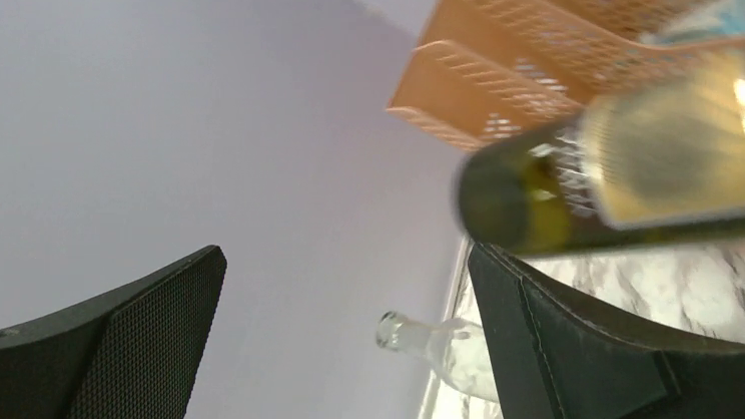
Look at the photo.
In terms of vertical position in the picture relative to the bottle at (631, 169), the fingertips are further down.
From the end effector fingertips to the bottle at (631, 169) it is 12 cm.
